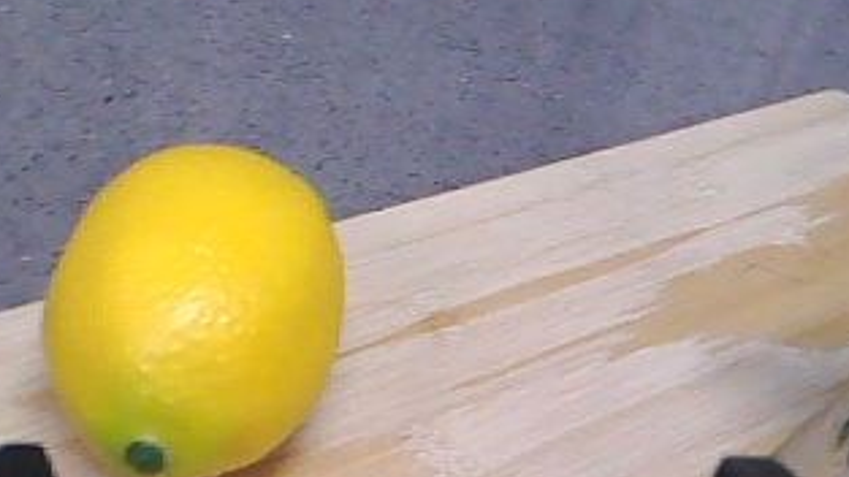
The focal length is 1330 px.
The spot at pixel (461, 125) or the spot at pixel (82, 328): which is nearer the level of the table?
The spot at pixel (461, 125).

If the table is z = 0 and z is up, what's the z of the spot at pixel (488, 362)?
1.8 cm.

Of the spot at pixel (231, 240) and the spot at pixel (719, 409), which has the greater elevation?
The spot at pixel (231, 240).

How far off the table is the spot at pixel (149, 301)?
7.1 cm.

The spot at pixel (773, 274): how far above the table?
1.7 cm.

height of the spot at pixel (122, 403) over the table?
5.5 cm.

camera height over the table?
25.7 cm.

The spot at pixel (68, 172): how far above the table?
0.0 cm.

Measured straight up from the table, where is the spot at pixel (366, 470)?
1.8 cm.

